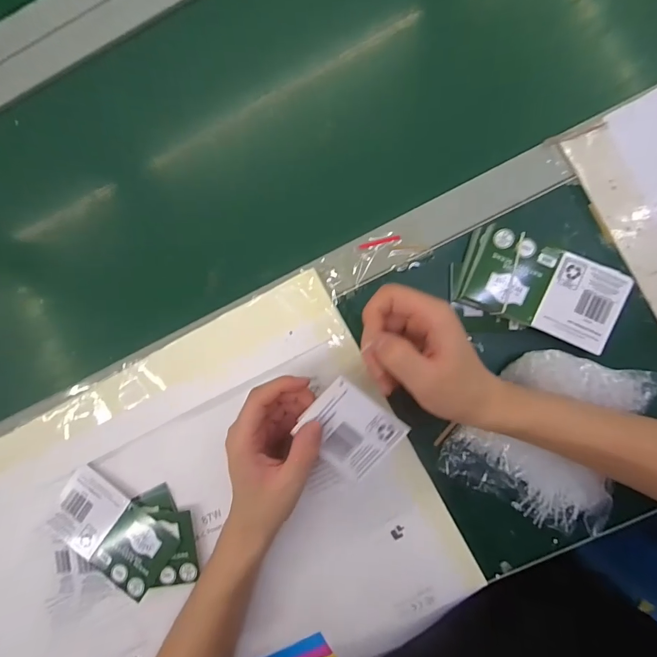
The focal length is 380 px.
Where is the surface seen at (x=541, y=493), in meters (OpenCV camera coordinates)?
(0.182, 0.142, 0.330)

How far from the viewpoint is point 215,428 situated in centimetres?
37.4

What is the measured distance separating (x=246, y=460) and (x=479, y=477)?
21.0 cm

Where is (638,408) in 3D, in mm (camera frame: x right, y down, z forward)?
(265, 69, 328)

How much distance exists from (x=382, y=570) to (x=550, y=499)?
6.50 inches

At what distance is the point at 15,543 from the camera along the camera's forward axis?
0.399m

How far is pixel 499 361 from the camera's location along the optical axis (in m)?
0.356

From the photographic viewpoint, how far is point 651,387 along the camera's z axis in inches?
12.97

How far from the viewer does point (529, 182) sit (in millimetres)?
353

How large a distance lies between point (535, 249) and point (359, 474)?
24.4 cm

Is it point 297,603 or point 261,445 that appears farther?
point 297,603

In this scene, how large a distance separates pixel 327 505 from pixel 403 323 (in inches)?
7.74

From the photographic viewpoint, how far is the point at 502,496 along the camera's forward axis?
0.354 m

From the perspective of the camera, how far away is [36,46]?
42.6 centimetres

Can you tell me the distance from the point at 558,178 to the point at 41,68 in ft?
1.861

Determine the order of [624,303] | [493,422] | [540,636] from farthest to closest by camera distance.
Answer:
[540,636] → [624,303] → [493,422]

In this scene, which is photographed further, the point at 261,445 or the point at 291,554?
the point at 291,554

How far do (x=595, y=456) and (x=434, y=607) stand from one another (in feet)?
0.662

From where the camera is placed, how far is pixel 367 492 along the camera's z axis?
359 mm

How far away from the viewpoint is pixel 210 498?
1.235ft

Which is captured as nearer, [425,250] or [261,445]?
[261,445]

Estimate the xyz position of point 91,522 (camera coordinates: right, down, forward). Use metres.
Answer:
(-0.232, 0.190, 0.377)

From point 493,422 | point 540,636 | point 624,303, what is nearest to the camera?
point 493,422
